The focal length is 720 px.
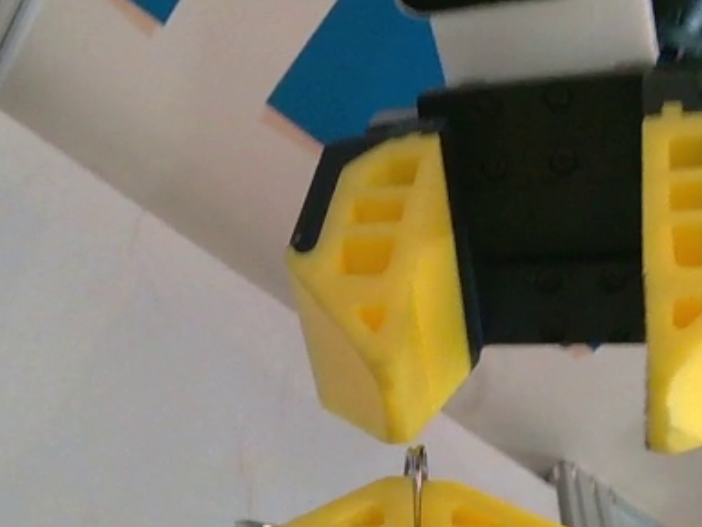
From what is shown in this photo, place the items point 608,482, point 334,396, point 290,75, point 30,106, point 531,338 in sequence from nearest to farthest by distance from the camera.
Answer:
point 334,396
point 531,338
point 290,75
point 30,106
point 608,482

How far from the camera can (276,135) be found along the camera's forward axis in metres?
0.689

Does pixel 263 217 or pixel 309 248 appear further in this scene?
pixel 263 217

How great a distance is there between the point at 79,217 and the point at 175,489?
25.2 centimetres

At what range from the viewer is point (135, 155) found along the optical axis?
720 mm

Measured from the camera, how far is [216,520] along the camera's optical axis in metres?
0.472

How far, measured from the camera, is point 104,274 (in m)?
0.575

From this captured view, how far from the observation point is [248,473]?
1.698 ft

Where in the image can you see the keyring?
(416, 475)

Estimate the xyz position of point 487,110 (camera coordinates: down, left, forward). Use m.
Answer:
(-0.035, -0.031, 0.162)

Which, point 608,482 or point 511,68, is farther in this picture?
point 608,482

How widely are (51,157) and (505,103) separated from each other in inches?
22.32

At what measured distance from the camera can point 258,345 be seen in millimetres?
625

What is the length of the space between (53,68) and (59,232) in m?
0.203

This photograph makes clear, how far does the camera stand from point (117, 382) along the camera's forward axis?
0.506m

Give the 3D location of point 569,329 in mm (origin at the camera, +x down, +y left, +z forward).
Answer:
(16, -55, 176)

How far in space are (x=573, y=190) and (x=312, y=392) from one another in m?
0.485

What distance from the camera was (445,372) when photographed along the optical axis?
141 mm
